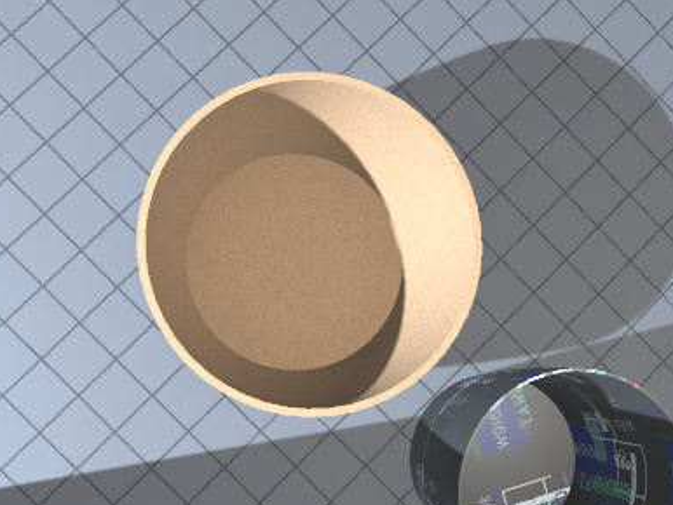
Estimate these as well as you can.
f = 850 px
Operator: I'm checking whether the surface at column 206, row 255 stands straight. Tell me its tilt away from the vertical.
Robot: 90 deg.
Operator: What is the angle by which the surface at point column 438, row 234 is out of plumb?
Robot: 10 deg.
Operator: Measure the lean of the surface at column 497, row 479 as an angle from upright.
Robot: 90 deg.
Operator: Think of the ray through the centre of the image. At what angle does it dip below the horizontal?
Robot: 80 deg.
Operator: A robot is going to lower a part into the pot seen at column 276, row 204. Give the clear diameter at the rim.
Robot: 177 mm.
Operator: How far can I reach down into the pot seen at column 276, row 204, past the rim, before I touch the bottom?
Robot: 100 mm.
